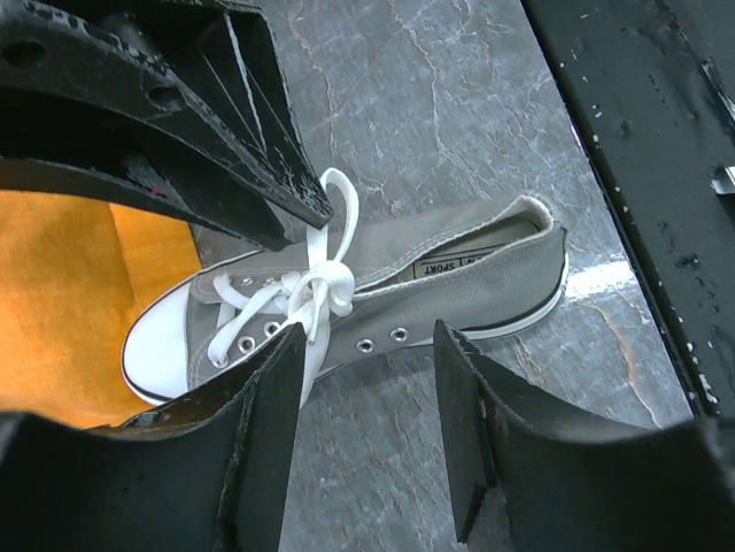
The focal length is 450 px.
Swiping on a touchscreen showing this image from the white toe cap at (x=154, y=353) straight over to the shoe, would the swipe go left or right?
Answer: right
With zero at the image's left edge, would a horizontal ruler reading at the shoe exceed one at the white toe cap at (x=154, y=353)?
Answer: yes
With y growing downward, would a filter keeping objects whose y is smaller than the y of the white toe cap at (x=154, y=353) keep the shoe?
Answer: yes
